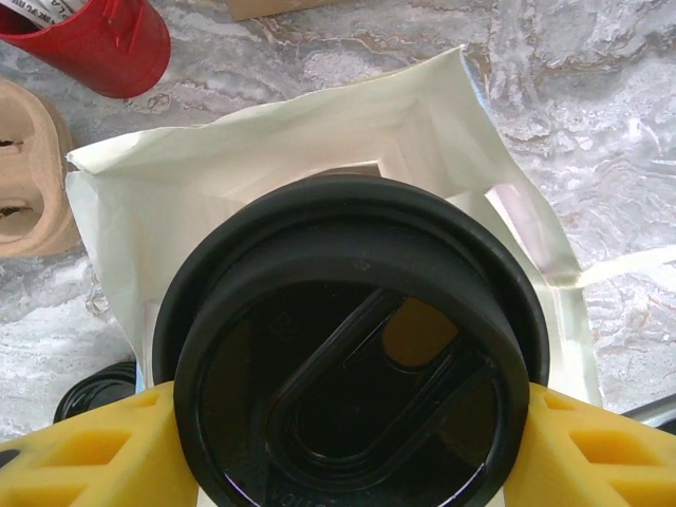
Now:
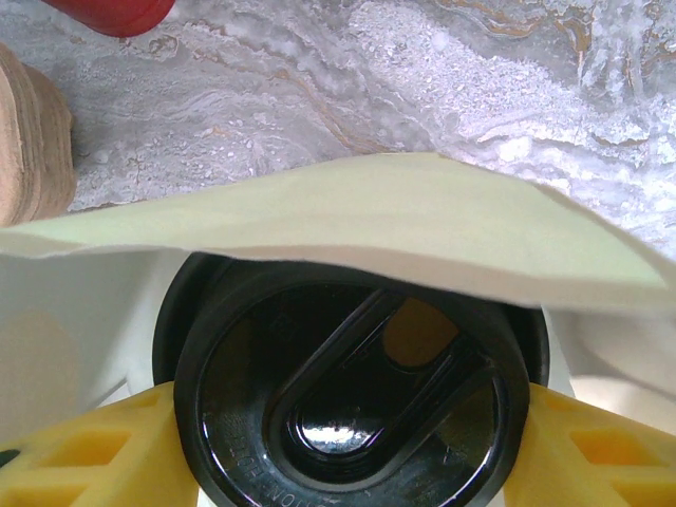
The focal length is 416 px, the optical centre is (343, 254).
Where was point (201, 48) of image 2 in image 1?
[189, 100]
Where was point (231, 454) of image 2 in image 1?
moved
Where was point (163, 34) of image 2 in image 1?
[158, 93]
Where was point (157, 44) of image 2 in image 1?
[154, 101]
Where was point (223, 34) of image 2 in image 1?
[206, 88]
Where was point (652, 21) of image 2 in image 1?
[533, 48]
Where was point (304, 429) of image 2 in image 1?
moved
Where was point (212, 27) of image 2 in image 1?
[197, 84]
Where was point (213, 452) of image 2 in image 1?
moved
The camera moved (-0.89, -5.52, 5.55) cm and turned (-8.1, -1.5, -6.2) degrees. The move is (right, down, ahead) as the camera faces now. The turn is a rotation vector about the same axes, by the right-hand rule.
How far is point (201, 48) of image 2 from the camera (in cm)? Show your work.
Same point in image 1: (189, 100)
Lens distortion: small
With the camera's turn undone = (189, 100) rotated by (8.1, 1.5, 6.2) degrees = (213, 14)
Disparity in y = 14 − 48 = -34 px
Pixels from centre = 14 − 254 = -240 px
Depth = (focal length × move down − pixels from centre × move ahead) / disparity = (416 × (-5.52) − (-240) × 5.55) / (-34) = (-2296.32 − (-1332)) / (-34) = -964.32 / (-34) = 28.4 cm
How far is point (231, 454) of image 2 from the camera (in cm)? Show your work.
Same point in image 1: it moved, so can't triangulate
Estimated depth ≈ 8.2 cm
